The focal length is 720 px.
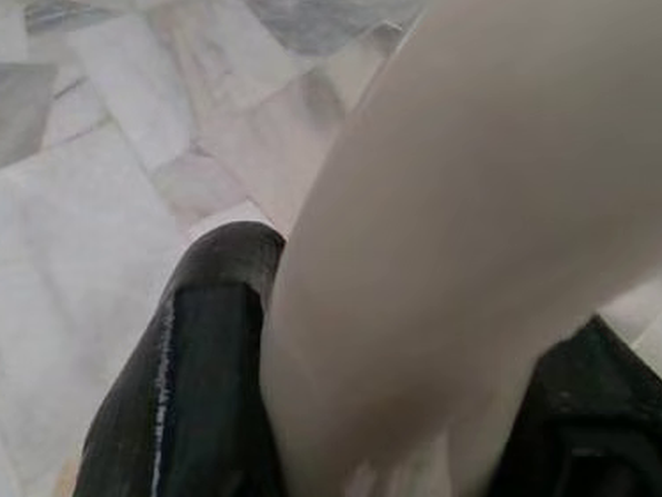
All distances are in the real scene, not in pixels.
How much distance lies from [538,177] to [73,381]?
83.1cm

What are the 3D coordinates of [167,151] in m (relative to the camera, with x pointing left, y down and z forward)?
(0.242, -0.144, 1.046)

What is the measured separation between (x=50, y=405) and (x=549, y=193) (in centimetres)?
82.9

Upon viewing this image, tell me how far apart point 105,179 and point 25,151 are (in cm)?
13.9

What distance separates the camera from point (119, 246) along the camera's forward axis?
3.100 feet

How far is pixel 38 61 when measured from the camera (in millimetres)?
1146

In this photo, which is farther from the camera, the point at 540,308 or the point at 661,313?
the point at 661,313

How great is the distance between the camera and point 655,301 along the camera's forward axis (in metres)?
0.961

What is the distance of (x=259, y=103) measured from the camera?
1.115 meters

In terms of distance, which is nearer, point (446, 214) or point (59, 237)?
point (446, 214)

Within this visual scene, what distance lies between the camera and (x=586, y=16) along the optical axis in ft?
0.266

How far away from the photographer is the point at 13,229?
951 mm

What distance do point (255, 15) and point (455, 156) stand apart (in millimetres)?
1215

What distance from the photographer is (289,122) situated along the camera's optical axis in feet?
3.587

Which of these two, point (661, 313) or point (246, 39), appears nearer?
point (661, 313)

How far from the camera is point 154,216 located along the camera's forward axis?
0.977 m

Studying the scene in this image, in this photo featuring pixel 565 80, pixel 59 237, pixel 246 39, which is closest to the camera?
pixel 565 80

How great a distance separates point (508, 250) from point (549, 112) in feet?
0.065

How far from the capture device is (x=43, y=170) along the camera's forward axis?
39.81 inches

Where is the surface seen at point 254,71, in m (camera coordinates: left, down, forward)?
(0.124, -0.284, 1.154)

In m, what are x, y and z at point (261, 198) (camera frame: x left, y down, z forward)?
(0.098, -0.069, 1.004)

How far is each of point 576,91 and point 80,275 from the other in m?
0.906

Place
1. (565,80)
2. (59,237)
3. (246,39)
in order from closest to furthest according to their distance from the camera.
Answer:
(565,80)
(59,237)
(246,39)
